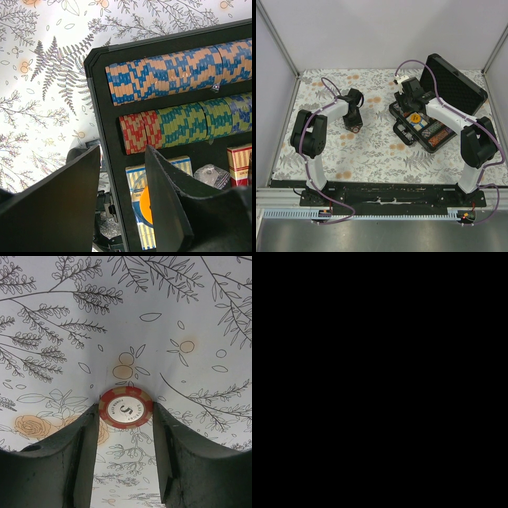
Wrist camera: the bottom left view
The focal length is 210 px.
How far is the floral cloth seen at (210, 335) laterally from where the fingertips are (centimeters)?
right: 4.9
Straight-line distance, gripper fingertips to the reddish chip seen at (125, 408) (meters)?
0.005
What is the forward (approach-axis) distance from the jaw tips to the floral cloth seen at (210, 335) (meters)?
0.015
